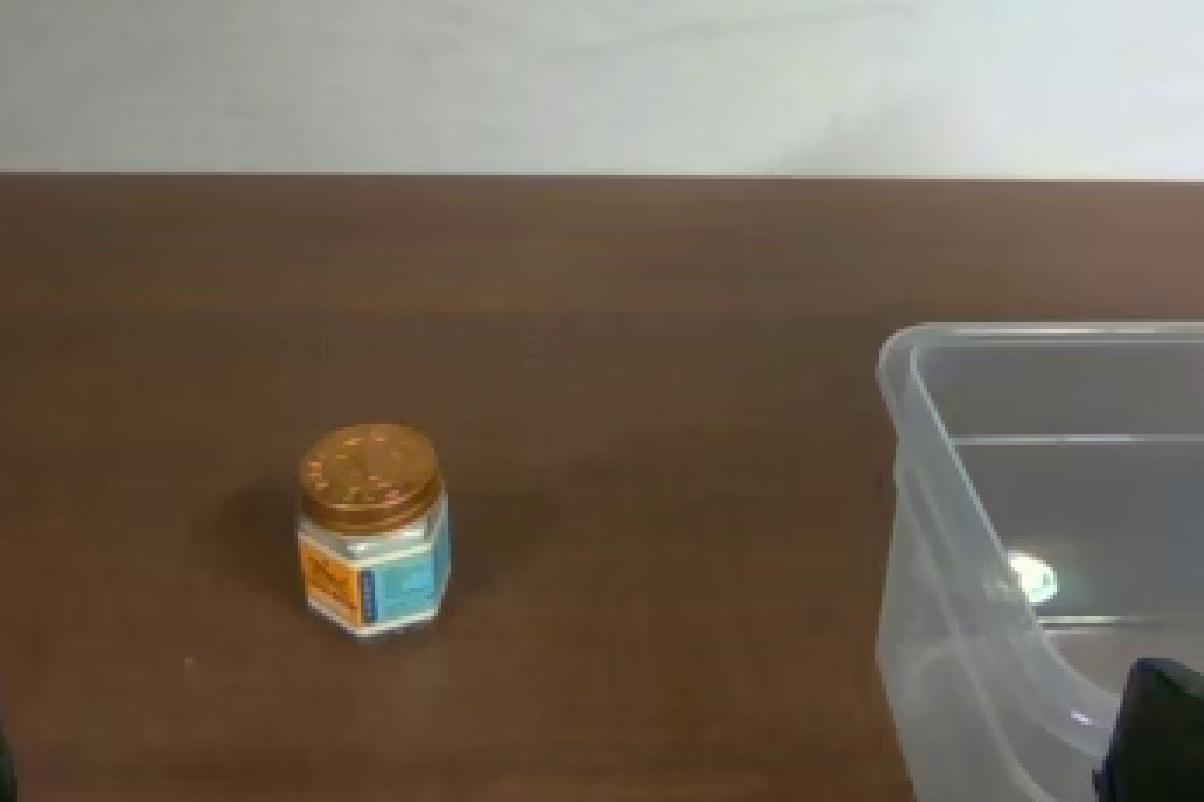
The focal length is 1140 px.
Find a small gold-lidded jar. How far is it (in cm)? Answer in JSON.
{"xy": [376, 502], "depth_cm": 31.9}
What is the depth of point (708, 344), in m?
0.485
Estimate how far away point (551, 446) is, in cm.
42.1
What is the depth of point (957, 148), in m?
0.635
